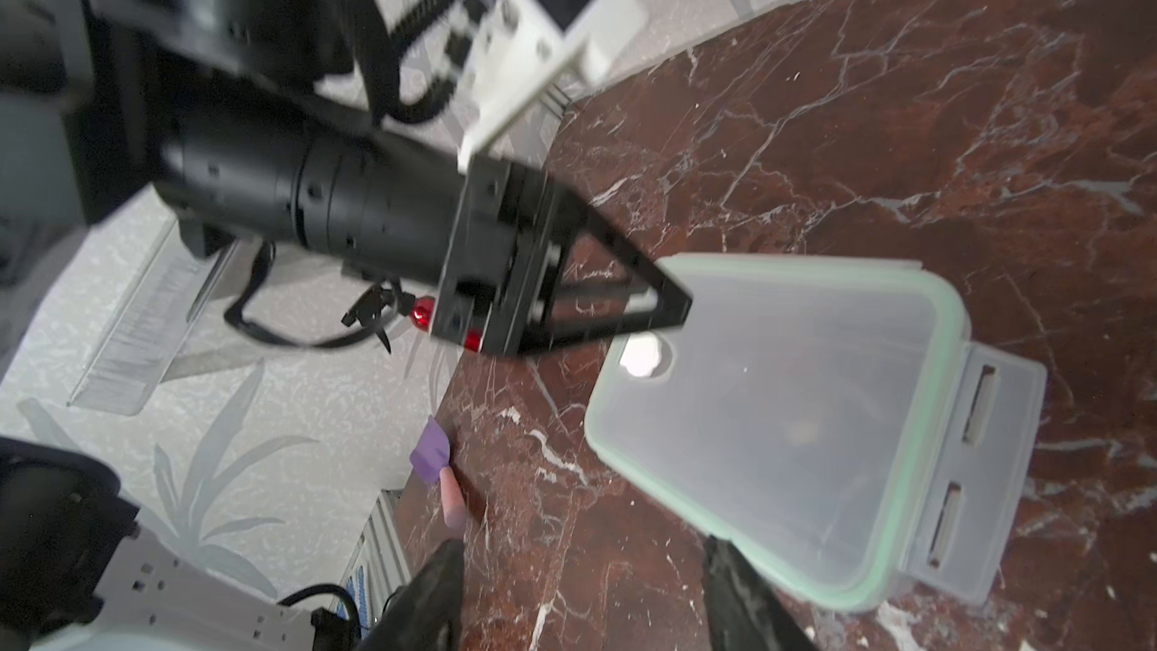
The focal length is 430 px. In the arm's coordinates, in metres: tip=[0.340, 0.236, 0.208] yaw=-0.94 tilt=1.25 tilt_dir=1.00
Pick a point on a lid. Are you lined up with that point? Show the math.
Lid: at (779, 431)
Spot straight below the gripper: (830, 598)
Offset right in the picture ≈ -0.004 m
Offset up in the picture ≈ 0.065 m
Picture right, in the arm's axes = (cos(yaw), sin(yaw)) = (cos(-0.94), sin(-0.94)) = (0.590, -0.808)
Picture up, in the arm's axes = (-sin(yaw), cos(yaw)) = (0.808, 0.590)
Move = offset right × picture right + offset up × picture up = -0.004 × (0.590, -0.808) + 0.065 × (0.808, 0.590) = (0.050, 0.042) m
Goal = tip + move = (0.340, 0.236) + (0.050, 0.042) = (0.390, 0.278) m
Distance to move = √(0.050² + 0.042²) = 0.065 m
Lined up (within 0.02 m)? 0.065 ≥ 0.02, so no
